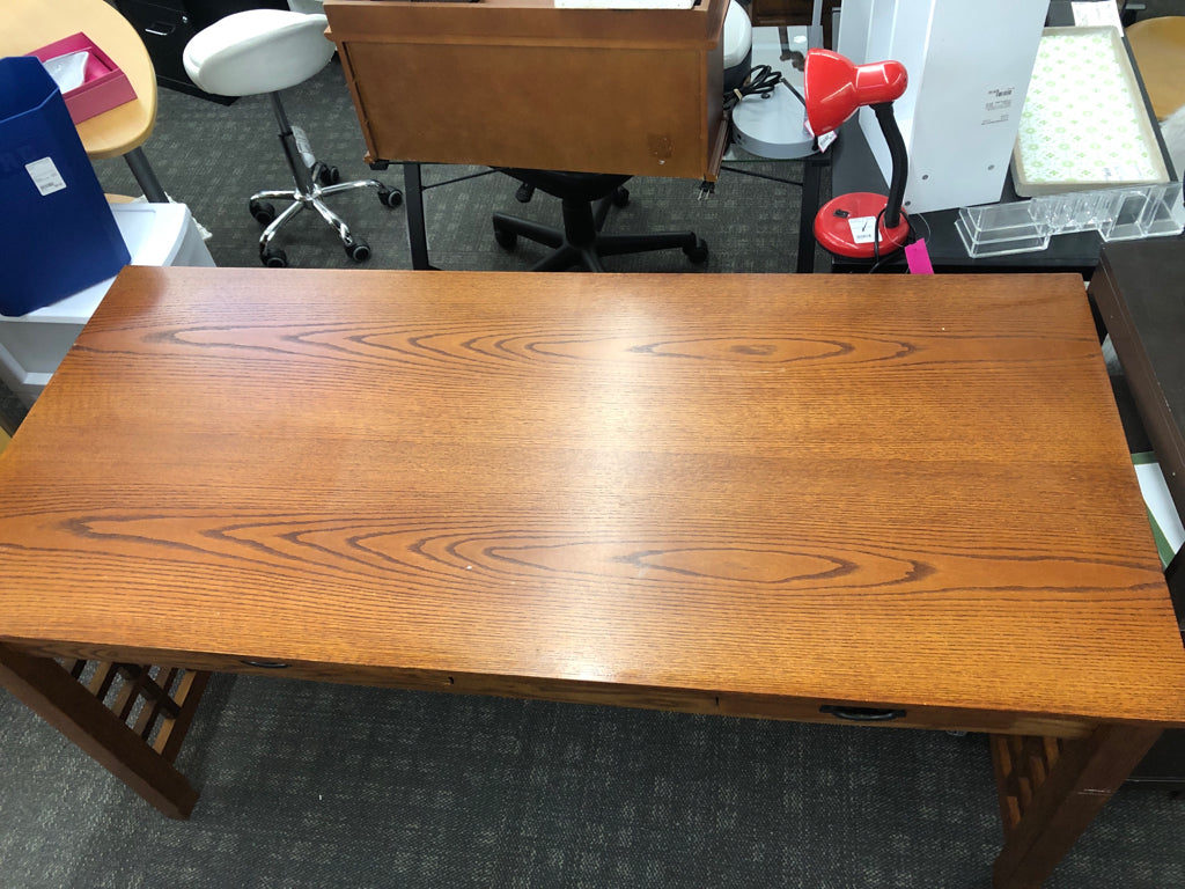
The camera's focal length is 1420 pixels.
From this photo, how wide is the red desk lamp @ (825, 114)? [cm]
13.9

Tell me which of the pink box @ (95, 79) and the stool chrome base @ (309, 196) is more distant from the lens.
stool chrome base

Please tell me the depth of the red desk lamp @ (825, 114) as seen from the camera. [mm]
2250

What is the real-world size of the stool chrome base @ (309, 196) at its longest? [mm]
454

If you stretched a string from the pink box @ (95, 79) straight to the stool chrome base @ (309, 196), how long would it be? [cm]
70.6

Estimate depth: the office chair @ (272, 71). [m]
3.028

